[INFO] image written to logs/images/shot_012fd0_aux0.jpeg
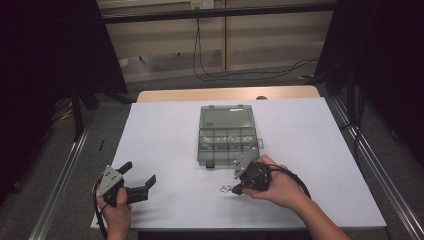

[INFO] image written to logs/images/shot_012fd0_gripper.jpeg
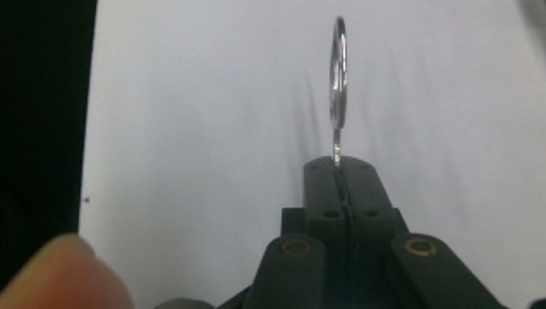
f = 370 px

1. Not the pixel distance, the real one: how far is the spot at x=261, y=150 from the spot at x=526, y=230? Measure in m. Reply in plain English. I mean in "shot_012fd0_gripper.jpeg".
The distance separating the spot at x=261, y=150 and the spot at x=526, y=230 is roughly 0.096 meters.
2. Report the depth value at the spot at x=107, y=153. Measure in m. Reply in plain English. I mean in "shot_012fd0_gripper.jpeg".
Along the camera's viewing axis, the spot at x=107, y=153 is 0.148 meters out.
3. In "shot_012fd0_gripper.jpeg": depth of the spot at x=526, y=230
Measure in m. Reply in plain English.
The distance from the camera to the spot at x=526, y=230 is 0.118 meters.
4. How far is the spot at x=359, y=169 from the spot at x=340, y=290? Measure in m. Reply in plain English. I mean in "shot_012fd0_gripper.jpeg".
The direct distance between the spot at x=359, y=169 and the spot at x=340, y=290 works out to 0.033 meters.
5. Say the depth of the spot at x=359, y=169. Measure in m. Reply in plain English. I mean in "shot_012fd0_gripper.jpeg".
Along the camera's viewing axis, the spot at x=359, y=169 is 0.098 meters out.
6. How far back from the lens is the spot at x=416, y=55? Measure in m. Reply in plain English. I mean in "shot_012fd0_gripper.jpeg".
The spot at x=416, y=55 has a depth from the camera of 0.141 meters.
